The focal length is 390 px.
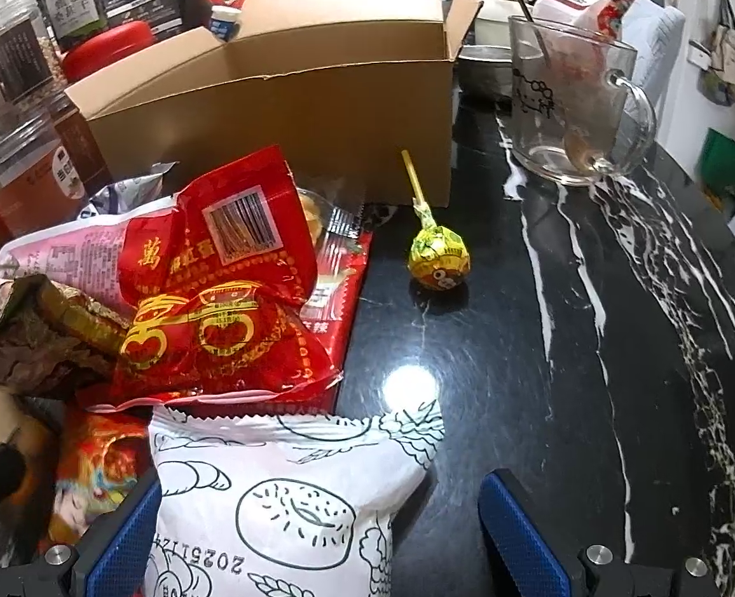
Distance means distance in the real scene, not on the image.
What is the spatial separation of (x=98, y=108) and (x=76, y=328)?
21.1 cm

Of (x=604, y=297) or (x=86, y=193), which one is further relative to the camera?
(x=86, y=193)

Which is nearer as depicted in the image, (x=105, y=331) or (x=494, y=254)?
(x=105, y=331)

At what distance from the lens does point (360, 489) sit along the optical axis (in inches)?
3.20

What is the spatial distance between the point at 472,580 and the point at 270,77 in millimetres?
225

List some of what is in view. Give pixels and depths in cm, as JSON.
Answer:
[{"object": "tabletop", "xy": [624, 369], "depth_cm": 14.0}, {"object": "white bread packet", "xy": [274, 554], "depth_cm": 6.6}]

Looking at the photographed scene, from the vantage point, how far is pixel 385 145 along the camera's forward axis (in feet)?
0.648

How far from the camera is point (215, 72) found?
34.6 cm

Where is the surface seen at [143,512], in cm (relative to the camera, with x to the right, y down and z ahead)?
(-5.3, 4.9, 7.1)

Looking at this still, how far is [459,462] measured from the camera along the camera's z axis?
4.73 inches

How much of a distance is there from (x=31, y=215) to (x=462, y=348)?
13.13 inches

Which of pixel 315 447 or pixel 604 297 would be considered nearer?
pixel 315 447

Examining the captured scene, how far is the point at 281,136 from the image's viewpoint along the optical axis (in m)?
0.199

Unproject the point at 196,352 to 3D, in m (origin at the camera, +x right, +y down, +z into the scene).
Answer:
(-0.054, 0.016, 0.114)

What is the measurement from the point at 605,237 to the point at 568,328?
8.7cm

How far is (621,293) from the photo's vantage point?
0.171m

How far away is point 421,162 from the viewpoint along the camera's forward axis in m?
0.203

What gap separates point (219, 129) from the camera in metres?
0.198
